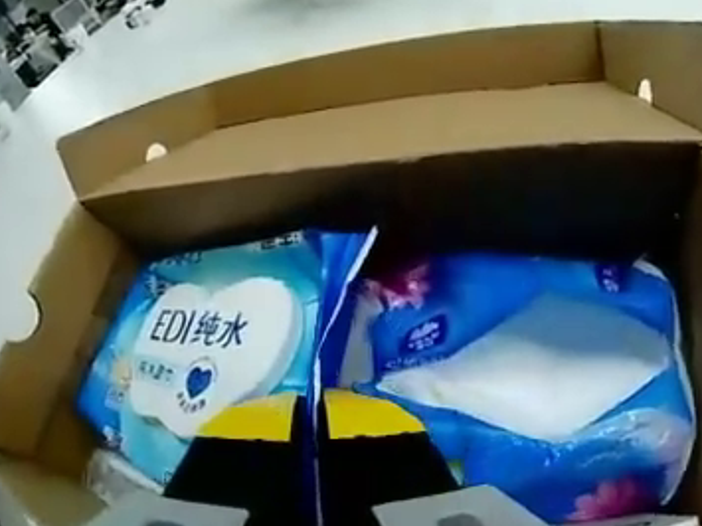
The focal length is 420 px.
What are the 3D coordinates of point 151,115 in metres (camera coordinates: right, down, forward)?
(-0.137, -0.099, 0.250)

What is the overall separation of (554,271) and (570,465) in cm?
6.3

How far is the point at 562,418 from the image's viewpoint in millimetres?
99

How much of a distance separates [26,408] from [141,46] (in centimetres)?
75.6

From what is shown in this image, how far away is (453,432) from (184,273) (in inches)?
5.73

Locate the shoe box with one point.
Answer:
(406, 129)

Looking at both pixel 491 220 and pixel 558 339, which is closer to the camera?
pixel 558 339

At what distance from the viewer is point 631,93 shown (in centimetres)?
16.1

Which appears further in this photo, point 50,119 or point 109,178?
point 50,119

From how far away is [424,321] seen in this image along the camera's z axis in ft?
0.446

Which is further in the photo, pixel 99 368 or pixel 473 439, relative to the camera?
pixel 99 368

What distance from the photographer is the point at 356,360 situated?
0.466ft

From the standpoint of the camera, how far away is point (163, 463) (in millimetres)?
149

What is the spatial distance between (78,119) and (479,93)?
650 mm

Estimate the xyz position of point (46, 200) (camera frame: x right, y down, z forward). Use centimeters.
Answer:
(-39.8, -7.1, 43.8)

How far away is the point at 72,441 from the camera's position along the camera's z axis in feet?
0.589

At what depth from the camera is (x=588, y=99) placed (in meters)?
0.161

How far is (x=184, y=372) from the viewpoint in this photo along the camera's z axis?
0.522 ft
